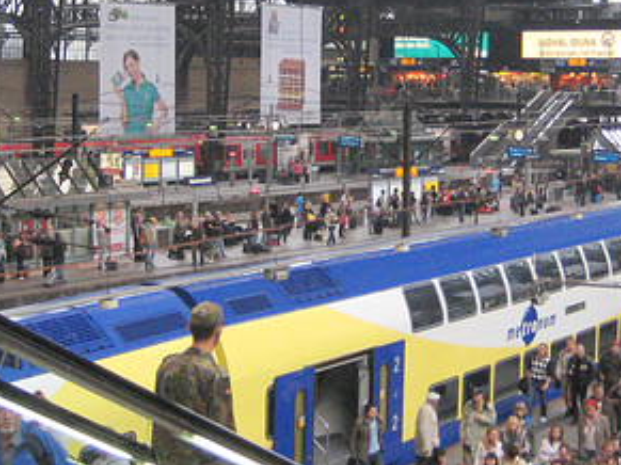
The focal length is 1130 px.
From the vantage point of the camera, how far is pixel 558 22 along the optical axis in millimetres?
69560

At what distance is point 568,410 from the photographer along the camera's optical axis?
57.4 ft

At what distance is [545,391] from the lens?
17585mm

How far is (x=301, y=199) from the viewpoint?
104 ft

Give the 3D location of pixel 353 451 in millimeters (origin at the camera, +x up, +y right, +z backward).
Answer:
(-2549, 513, -13479)

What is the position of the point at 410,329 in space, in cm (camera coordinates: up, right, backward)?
(-129, 134, -1513)

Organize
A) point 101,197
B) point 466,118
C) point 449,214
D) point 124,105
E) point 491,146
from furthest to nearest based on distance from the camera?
point 466,118
point 491,146
point 449,214
point 124,105
point 101,197

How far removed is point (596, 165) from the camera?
4692cm

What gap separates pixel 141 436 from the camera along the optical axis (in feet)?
18.5

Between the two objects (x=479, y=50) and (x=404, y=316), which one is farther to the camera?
(x=479, y=50)

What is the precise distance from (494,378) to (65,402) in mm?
10299

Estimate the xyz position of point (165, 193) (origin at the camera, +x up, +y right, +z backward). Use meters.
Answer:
(0.93, -3.35, -26.61)

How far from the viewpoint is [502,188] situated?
40.8m

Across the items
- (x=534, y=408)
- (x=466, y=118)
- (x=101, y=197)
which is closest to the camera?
(x=534, y=408)

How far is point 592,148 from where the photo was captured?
46.7 m

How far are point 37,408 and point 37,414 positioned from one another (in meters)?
0.05

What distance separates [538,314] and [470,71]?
49.2 meters

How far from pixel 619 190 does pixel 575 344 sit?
1102 inches

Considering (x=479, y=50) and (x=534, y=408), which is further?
(x=479, y=50)

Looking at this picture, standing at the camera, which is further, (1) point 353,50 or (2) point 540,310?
(1) point 353,50

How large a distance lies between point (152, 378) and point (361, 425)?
3.10 m

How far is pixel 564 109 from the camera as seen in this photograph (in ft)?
177

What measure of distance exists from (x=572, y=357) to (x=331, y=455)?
5.03 meters
